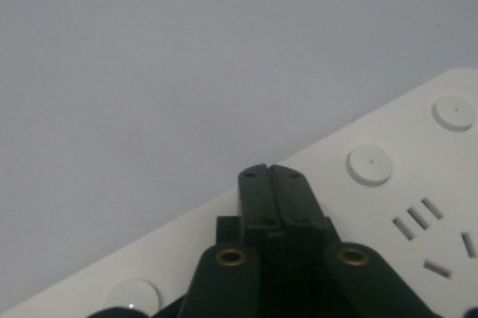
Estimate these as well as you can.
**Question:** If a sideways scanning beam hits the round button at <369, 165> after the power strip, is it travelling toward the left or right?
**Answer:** left

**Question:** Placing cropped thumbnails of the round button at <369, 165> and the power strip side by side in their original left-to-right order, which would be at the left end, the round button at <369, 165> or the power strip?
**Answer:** the round button

